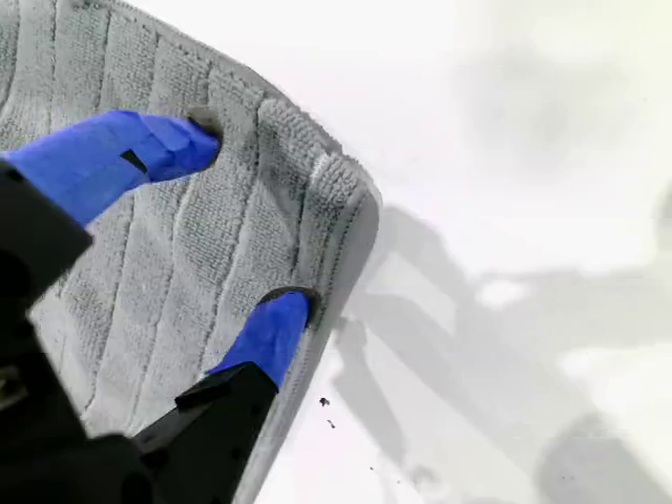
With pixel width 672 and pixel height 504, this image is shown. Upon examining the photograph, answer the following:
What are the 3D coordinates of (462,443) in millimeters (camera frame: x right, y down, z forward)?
(39, 61, 150)

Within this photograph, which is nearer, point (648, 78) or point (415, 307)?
point (648, 78)

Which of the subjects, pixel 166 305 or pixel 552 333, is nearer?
pixel 552 333

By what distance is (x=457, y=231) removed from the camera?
0.14 meters

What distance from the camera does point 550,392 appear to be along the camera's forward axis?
0.14m

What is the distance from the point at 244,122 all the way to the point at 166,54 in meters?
0.04

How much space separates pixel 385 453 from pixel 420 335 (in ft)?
0.15

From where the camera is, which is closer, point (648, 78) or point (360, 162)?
point (648, 78)

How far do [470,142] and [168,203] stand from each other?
107 millimetres

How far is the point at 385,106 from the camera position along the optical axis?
13.5 centimetres

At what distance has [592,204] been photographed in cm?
11.6

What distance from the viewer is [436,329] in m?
0.15

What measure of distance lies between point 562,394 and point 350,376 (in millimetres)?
67

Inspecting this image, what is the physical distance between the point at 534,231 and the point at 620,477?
0.07 meters

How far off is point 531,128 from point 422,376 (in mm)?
81

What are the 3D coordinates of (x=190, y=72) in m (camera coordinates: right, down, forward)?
(-0.048, -0.057, 0.153)

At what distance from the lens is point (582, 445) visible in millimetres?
134

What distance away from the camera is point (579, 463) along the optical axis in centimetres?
13.5

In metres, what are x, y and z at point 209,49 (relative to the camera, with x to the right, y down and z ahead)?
(-0.041, -0.064, 0.151)

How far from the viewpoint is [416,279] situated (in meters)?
0.15

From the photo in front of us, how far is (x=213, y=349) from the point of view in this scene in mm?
178
